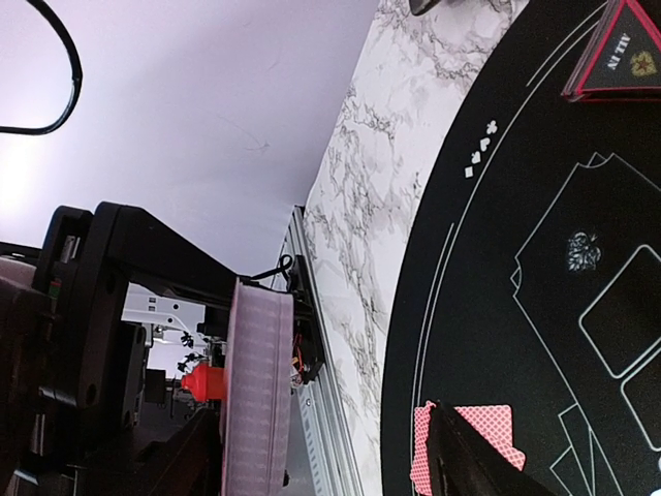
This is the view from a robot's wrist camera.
Would you say the surface at (280,246) sits under 1 m away from the camera?
Yes.

Would you say the surface at (381,31) sits under 0.9 m away from the camera?
Yes.

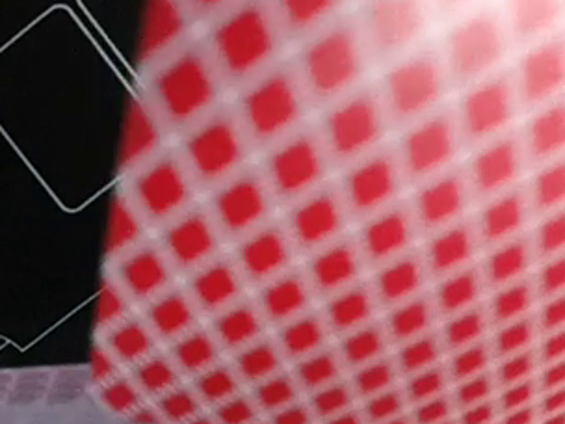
Would you say the surface at (88,26) sits under 0.079 m away from the camera?
No.

Would you say the surface at (389,356) sits under 0.1 m away from the camera?
Yes.

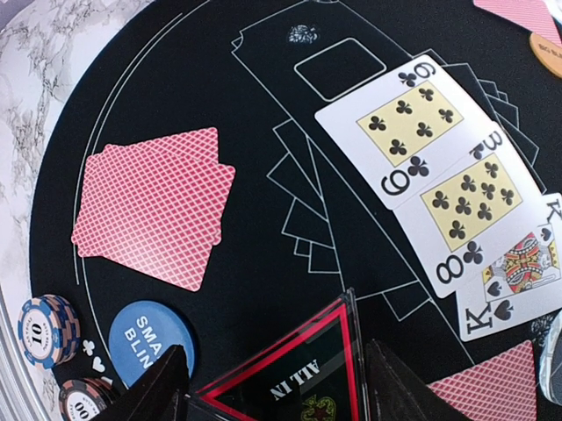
Would you say the surface at (125,229) sits under 0.11 m away from the camera?
No.

Would you say the surface at (313,385) sits under 0.06 m away from the camera?
No.

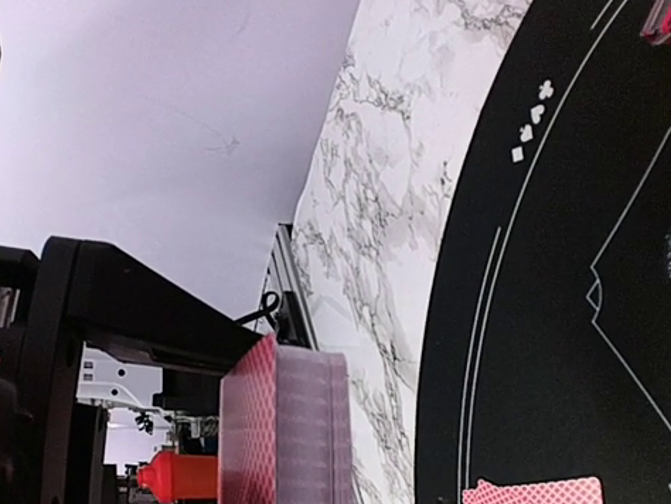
Would you say the surface at (36,394) sits under 0.13 m away from the camera?
Yes.

Would you say the surface at (661,259) sits under 0.07 m away from the camera?
No.

